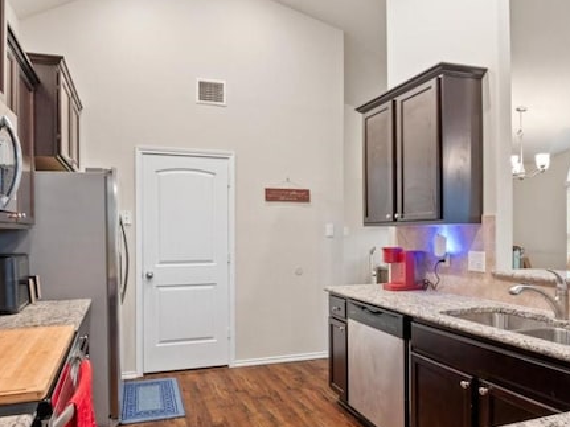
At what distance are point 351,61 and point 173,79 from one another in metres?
2.33

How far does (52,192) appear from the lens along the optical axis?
263 cm

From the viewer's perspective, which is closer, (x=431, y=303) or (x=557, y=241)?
(x=431, y=303)

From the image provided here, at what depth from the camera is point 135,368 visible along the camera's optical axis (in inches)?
145

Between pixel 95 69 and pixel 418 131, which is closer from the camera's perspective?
pixel 418 131

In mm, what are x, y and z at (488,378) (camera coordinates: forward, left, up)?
(1892, -899, -738)

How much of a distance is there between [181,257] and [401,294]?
2.06m

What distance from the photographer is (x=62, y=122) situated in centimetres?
278

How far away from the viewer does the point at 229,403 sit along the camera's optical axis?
10.4ft

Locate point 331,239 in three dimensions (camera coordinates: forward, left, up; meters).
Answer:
(4.50, -0.49, -0.29)

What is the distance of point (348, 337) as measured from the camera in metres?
2.96

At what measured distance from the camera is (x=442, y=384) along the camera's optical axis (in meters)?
2.14

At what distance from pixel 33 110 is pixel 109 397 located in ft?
6.55

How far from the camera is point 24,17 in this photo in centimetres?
349

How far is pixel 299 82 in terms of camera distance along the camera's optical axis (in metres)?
4.44

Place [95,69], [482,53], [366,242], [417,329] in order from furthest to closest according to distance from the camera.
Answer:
1. [366,242]
2. [95,69]
3. [482,53]
4. [417,329]

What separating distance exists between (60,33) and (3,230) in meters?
2.07

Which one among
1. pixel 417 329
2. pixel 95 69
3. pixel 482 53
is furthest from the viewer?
pixel 95 69

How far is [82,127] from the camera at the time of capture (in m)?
3.63

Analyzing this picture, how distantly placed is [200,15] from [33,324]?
11.1 feet

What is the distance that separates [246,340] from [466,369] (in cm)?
251

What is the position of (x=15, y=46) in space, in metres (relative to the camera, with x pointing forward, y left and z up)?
(2.08, 1.43, 0.88)

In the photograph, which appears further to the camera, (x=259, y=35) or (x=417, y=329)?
(x=259, y=35)
